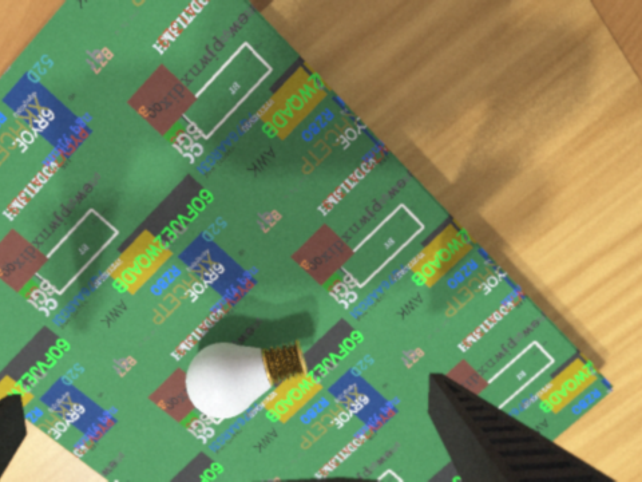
The segment joining the book at (195, 238) and the spot at pixel (332, 130) has a length of 2.1 inches.
The distance between the lens and the spot at pixel (191, 352) is 7.1 inches.
The z-distance from the camera to the book at (195, 238) is 6.8 inches.
The bulb at (238, 375) has a depth from the camera of 6.4 inches.
Relative to the camera, the spot at pixel (40, 470) sits at a depth of 7.7 inches.
By my estimate, the spot at pixel (199, 299) is 7.0 inches from the camera.
